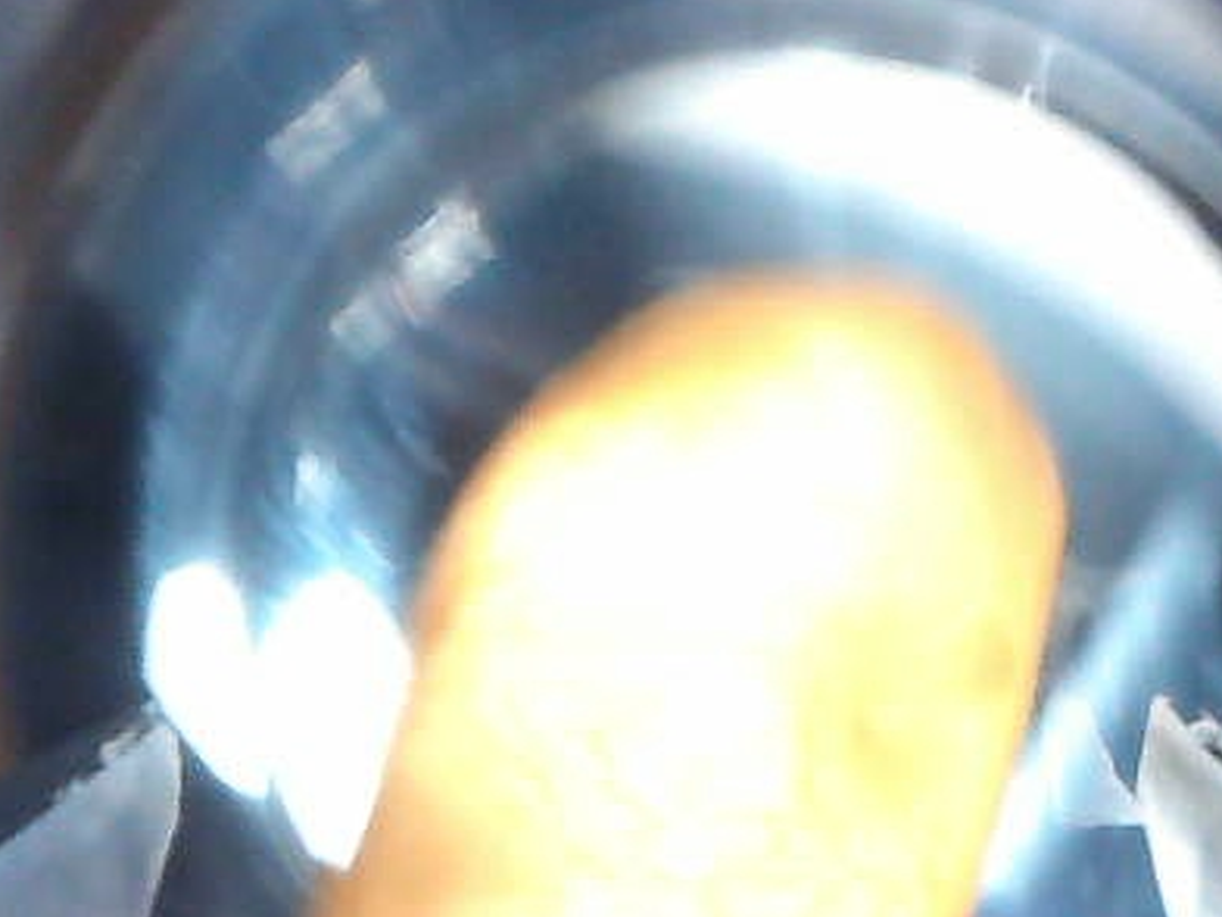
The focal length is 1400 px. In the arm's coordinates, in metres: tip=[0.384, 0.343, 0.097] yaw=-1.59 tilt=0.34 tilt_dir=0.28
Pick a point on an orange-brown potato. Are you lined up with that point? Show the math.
Orange-brown potato: at (696, 750)
Spot straight below the gripper: (687, 747)
Gap right in the picture ~ 0.003 m
Gap up in the picture ~ 0.006 m
Picture right, in the arm's axes = (cos(yaw), sin(yaw)) = (cos(-1.59), sin(-1.59)) = (-0.019, -1.000)
Picture up, in the arm's axes = (-sin(yaw), cos(yaw)) = (1.000, -0.019)
Move = gap right * picture right + gap up * picture up = 0.003 * (-0.019, -1.000) + 0.006 * (1.000, -0.019) = (0.006, -0.003) m
Goal = tip + move = (0.384, 0.343) + (0.006, -0.003) = (0.390, 0.340) m
Length of the move = sqrt(0.006**2 + (-0.003)**2) = 0.007 m
Lined up (within 0.02 m)? 0.007 < 0.02, so yes
